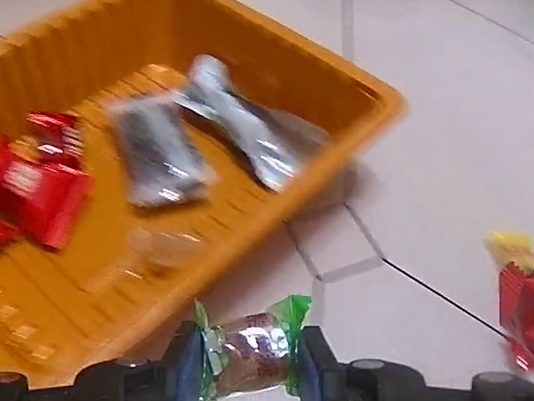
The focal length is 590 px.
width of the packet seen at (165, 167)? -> Maybe 1.6 inches.
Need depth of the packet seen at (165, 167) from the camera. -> The depth is 13.2 inches.
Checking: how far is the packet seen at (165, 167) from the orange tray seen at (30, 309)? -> Straight line: 4.4 inches.
